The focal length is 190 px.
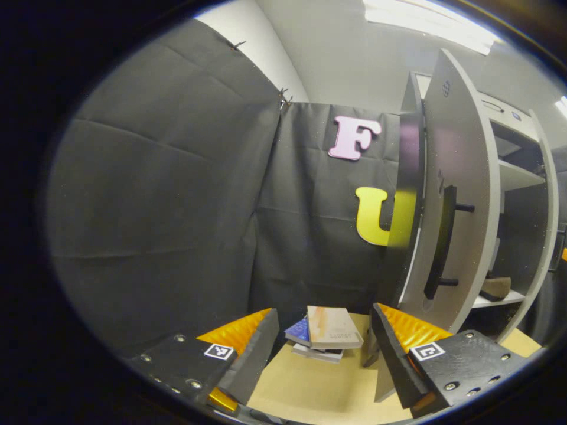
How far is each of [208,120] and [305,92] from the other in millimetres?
2657

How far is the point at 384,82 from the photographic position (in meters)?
1.705

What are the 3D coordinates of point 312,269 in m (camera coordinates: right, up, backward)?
(0.153, -0.359, -0.994)

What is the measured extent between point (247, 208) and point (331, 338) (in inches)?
30.84

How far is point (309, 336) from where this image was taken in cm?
53.8

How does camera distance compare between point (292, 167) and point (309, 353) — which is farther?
point (292, 167)

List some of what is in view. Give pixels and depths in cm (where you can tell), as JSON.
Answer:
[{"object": "pale wooden counter", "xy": [321, 389]}, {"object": "shoe cabinet", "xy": [524, 195]}, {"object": "dark bar handle", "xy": [440, 242], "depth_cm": 15.7}]

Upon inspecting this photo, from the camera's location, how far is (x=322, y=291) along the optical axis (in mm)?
975

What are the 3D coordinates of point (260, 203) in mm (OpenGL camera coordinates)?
(-135, 55, -1076)

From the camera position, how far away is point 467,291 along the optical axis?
4.24 inches

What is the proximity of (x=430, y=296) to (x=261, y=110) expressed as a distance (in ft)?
4.015

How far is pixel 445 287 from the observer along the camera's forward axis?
16.3 cm

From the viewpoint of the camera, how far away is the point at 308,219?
3.372 ft

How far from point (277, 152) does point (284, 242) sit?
0.609 m

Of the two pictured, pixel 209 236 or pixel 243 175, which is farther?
pixel 243 175

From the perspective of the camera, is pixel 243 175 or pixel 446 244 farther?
pixel 243 175

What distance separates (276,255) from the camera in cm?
103.4

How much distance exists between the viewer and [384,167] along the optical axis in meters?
0.972
